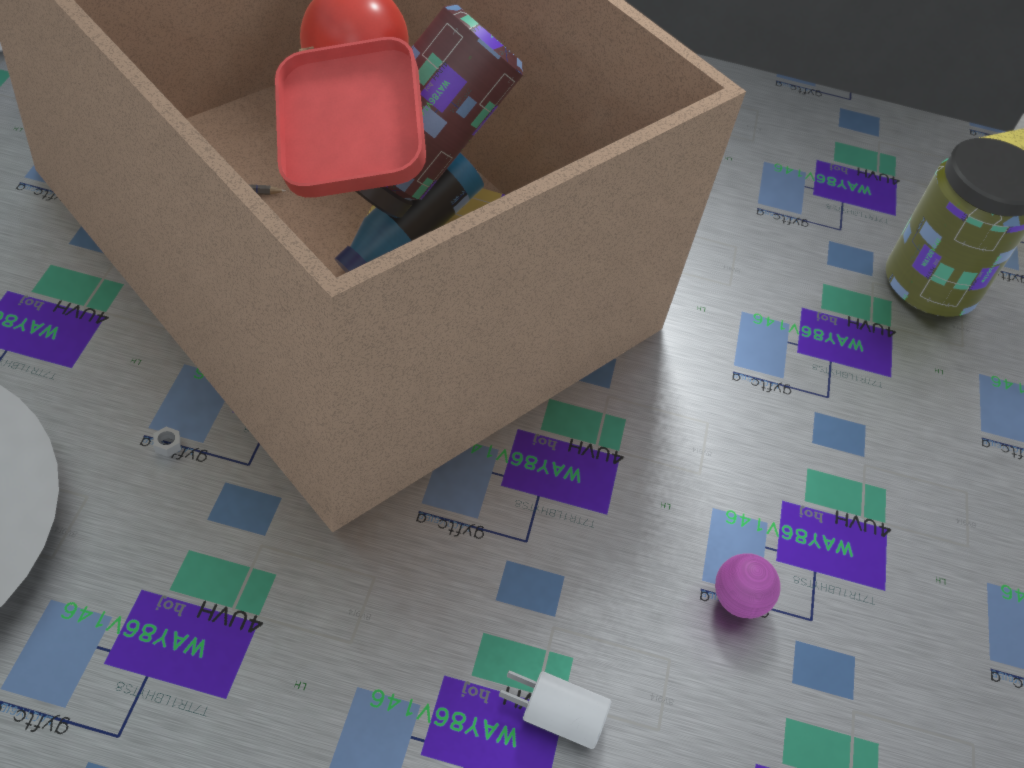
Out of the jar @ <961, 229> and the plug @ <562, 708>, closest to the camera is the plug.
The vector from the jar @ <961, 229> to the nut @ <167, 435> has a length of 58.1 cm.
Depth comparison of the nut @ <167, 435> and the surface at <659, 19>: the farther is the surface at <659, 19>.
The direct distance between the ball @ <747, 585> and the plug @ <562, 708> works out to 13.8 cm.
From the lens, the surface at <163, 11> is about 83.3 cm away.
The estimated depth of the ball @ <747, 585> from the camera is 67.2 cm.
